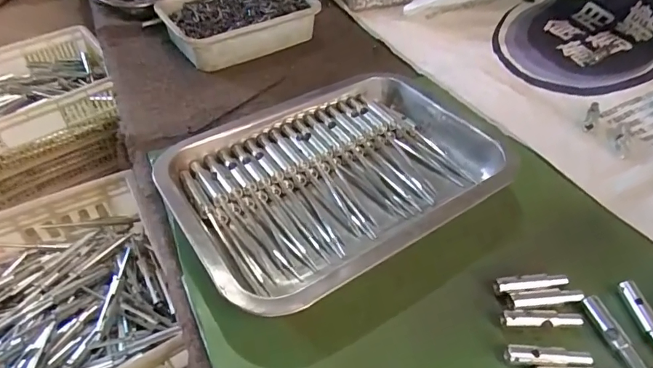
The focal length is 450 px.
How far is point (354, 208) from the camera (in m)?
0.36
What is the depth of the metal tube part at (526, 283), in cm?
31.8
